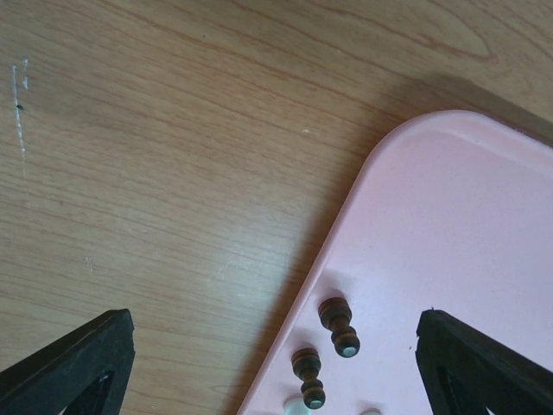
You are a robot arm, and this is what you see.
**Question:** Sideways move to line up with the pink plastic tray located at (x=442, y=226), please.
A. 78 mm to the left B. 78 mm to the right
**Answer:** B.

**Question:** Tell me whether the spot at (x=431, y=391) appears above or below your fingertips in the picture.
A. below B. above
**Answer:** A.

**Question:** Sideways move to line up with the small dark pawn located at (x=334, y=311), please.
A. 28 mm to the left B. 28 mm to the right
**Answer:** B.

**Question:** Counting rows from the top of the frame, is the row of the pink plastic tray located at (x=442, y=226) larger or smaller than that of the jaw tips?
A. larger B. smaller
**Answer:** B.

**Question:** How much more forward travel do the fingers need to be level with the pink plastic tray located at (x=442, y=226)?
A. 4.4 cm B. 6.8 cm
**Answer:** B.

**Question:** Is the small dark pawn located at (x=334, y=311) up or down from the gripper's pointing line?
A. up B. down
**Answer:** B.

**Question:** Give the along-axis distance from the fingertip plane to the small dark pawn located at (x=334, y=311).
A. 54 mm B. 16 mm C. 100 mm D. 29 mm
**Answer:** A.

